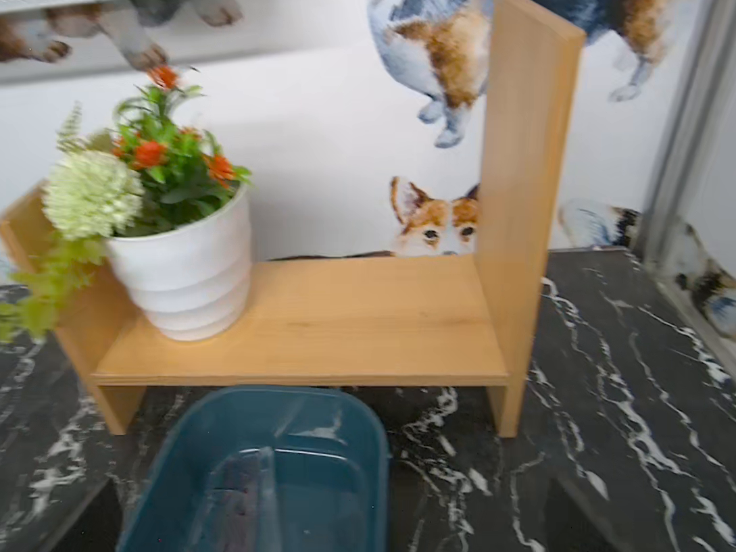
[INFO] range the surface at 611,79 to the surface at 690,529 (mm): 394
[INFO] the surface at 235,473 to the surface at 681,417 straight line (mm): 375
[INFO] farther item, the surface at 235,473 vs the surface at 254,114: surface at 254,114
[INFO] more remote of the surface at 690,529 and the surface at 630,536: surface at 690,529
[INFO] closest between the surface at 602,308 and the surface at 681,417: surface at 681,417
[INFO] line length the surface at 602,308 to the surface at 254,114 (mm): 439
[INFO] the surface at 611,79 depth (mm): 498
